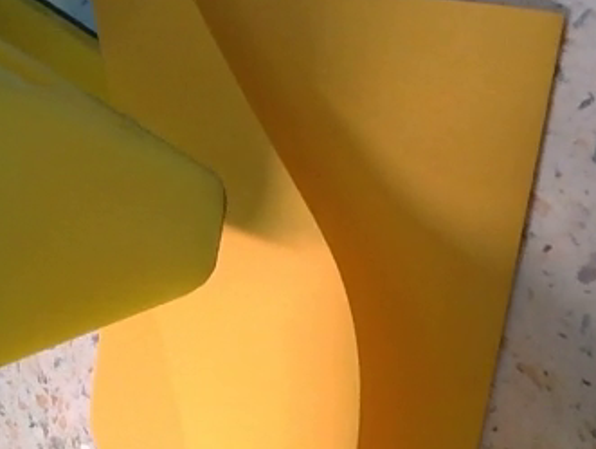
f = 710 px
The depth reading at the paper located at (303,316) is 4.7 inches.
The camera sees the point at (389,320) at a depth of 4.4 inches.
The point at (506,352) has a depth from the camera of 4.1 inches.
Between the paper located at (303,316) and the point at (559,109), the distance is 2.1 inches.
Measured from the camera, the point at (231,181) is 5.0 inches away.
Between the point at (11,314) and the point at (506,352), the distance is 2.7 inches.
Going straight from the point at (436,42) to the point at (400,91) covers 0.4 inches.
